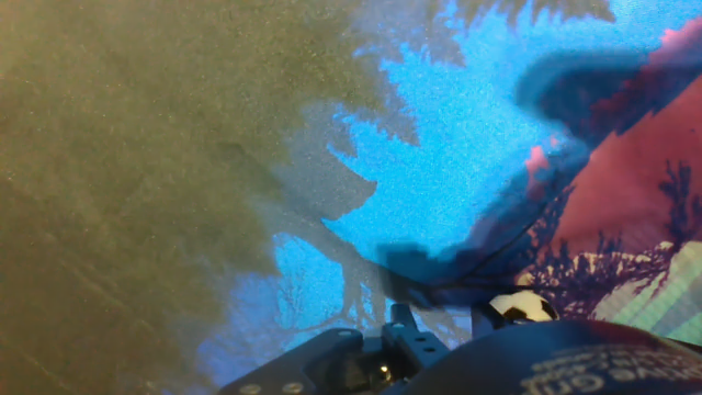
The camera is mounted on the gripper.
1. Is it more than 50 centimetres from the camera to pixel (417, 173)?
no
